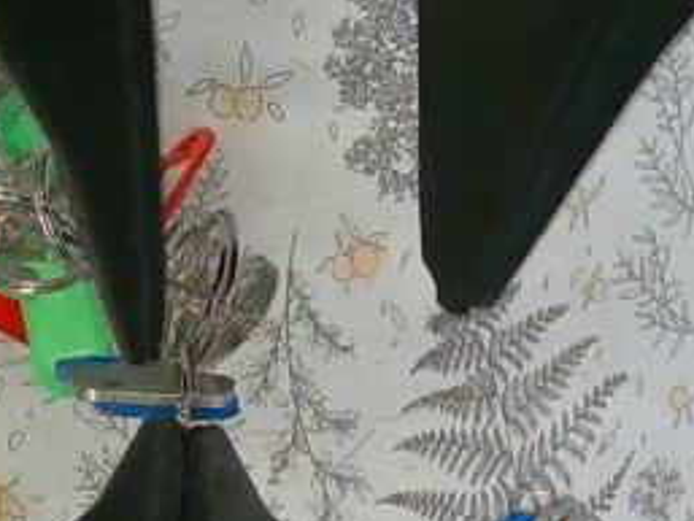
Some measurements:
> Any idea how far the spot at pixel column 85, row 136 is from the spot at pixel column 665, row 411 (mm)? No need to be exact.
Approximately 338 millimetres.
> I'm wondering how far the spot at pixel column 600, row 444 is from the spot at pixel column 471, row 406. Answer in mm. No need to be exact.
Approximately 57 millimetres.
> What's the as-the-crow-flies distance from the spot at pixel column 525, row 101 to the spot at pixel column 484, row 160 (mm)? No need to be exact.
Approximately 13 millimetres.
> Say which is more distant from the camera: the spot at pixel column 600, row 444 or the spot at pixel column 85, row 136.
The spot at pixel column 600, row 444.
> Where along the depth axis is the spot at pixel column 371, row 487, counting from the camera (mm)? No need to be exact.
Approximately 339 millimetres.
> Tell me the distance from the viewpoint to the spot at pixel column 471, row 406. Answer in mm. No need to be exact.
Approximately 353 millimetres.
